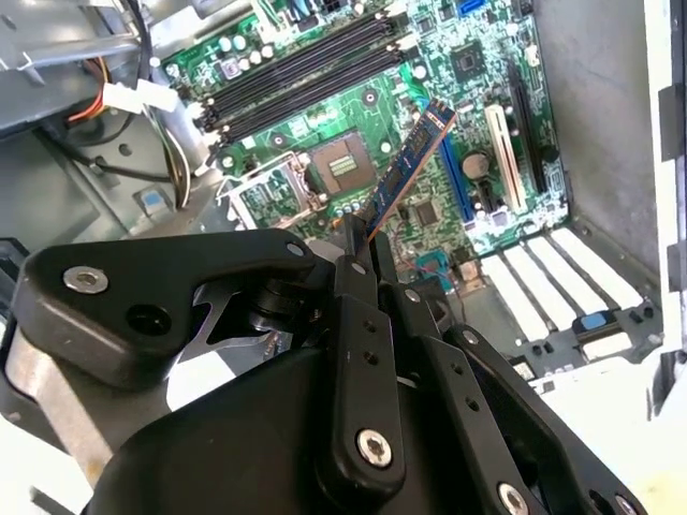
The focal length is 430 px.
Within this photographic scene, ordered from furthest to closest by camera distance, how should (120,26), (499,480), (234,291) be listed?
(120,26) > (234,291) > (499,480)

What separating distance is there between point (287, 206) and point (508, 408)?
0.274m

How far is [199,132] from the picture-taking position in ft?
1.053

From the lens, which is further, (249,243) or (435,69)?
(435,69)

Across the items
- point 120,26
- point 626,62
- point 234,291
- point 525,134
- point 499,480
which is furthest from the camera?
point 525,134

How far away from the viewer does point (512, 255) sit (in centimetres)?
36.3

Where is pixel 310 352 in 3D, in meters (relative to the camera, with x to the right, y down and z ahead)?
(-0.006, 0.019, 0.085)

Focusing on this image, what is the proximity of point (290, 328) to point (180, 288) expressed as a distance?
3.8 cm

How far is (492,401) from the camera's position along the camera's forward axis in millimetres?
102

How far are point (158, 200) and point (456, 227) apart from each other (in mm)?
252

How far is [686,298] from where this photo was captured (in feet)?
0.704

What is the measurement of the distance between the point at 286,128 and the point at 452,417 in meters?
0.280

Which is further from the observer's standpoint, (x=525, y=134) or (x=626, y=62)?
(x=525, y=134)

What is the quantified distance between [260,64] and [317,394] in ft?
0.898

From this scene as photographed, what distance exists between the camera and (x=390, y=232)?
364 millimetres

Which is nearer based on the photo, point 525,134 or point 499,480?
point 499,480

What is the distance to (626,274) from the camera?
29.4 centimetres

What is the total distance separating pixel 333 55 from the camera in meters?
0.292

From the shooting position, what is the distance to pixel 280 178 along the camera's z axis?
1.104 feet

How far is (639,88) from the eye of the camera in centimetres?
21.5

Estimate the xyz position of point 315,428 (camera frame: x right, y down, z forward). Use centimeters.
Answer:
(-0.4, 2.8, 6.9)

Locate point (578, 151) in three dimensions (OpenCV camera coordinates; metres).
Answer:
(0.171, -0.076, 0.306)

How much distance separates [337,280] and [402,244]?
263 mm
